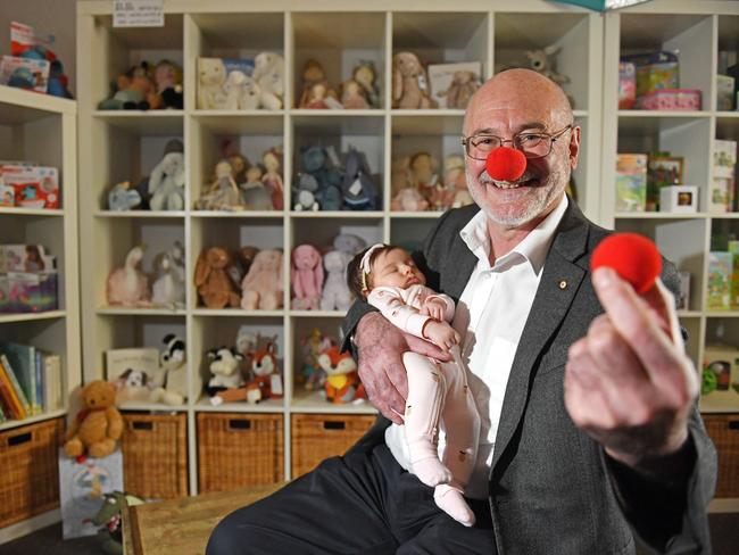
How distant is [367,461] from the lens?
142 centimetres

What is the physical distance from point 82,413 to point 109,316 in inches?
16.6

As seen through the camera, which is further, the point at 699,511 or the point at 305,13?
the point at 305,13

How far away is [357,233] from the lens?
2807 millimetres

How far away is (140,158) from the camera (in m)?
2.83

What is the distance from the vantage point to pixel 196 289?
252 centimetres

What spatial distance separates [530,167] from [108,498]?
201 cm

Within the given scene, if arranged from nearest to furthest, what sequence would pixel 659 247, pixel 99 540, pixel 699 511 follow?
pixel 699 511 < pixel 99 540 < pixel 659 247

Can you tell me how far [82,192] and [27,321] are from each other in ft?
1.98

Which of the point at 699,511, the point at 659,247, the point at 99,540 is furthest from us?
the point at 659,247

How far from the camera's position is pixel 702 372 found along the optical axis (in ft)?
8.04

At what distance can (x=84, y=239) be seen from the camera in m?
2.45

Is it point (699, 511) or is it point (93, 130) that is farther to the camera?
point (93, 130)

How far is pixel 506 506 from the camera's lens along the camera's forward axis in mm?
1115

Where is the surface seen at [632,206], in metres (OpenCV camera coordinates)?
(1.08, -0.29, 2.43)

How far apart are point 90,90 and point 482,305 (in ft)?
6.39

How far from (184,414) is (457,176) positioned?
154cm

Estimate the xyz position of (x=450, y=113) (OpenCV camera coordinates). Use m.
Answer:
(0.32, -0.65, 2.34)

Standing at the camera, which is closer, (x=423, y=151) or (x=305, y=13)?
(x=305, y=13)

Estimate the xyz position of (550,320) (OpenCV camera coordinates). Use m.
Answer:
(0.34, 0.08, 1.13)

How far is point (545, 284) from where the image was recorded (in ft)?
3.84

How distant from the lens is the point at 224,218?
2.79 metres

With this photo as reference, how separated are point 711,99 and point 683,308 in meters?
0.84
